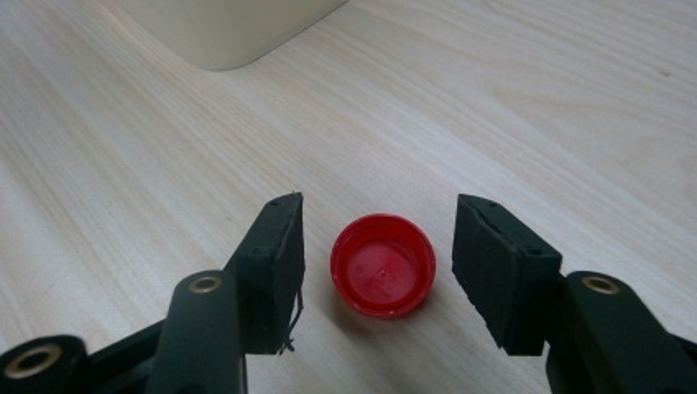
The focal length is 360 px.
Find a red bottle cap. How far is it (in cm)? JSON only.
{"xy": [383, 258], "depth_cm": 12.1}
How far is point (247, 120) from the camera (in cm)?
15.9
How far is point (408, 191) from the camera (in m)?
0.137
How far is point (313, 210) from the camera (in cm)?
13.5
